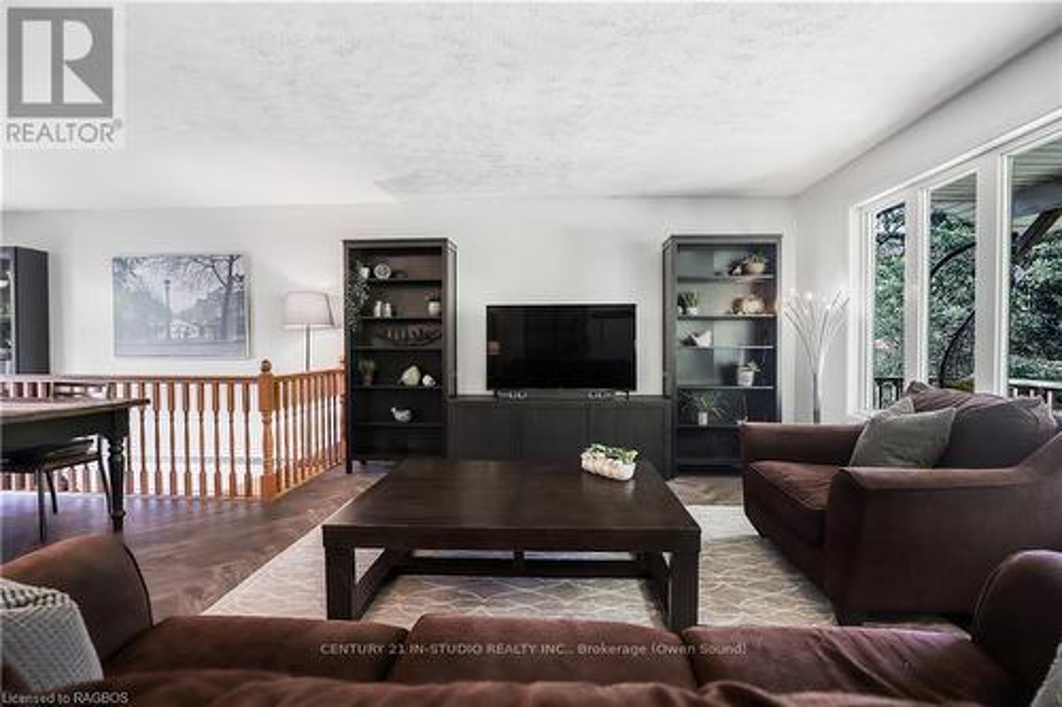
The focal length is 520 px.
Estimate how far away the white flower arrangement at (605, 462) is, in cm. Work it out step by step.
Endpoints: (579, 457), (636, 467)
Real size ≈ 29.3 cm
Size in the image = sqrt((636 - 579)^2 + (467 - 457)^2) = 58 px
Depth = focal length * real size / size in the image = 520 * 29.3 / 58 = 262.7 cm
